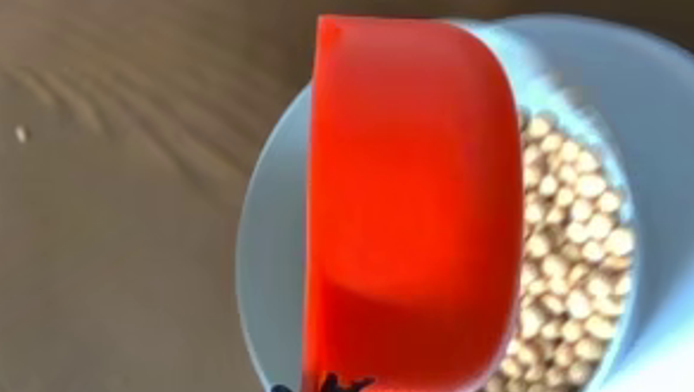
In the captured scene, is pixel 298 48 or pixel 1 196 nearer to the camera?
pixel 298 48

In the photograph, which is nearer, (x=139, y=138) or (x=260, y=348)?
(x=260, y=348)

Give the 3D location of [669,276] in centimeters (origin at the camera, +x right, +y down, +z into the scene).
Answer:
(8.2, 2.1, 20.4)

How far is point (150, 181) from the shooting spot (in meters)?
0.404

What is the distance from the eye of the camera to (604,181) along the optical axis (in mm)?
211

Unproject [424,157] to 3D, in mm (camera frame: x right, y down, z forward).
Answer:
(11, -5, 112)

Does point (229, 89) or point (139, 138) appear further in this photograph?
point (139, 138)

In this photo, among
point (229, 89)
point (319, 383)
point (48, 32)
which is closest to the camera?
point (319, 383)

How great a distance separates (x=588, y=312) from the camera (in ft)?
0.685

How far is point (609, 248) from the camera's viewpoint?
208mm

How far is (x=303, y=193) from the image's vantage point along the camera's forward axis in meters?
0.247

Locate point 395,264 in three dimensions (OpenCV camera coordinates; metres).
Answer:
(0.006, 0.009, 0.107)

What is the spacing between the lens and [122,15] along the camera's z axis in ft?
1.459

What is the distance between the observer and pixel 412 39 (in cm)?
12.4

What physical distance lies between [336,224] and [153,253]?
30.5 cm

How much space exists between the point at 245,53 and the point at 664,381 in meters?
0.244

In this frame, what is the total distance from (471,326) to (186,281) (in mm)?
281

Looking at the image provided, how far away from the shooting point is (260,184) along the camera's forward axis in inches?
9.38

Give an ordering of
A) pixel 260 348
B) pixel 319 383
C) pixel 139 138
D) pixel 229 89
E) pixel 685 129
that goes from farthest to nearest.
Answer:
pixel 139 138, pixel 229 89, pixel 260 348, pixel 685 129, pixel 319 383

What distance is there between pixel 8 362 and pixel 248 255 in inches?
11.77

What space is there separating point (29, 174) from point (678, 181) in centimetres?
40.0

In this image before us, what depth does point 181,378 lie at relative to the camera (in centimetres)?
36.6

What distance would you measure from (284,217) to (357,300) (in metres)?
0.142
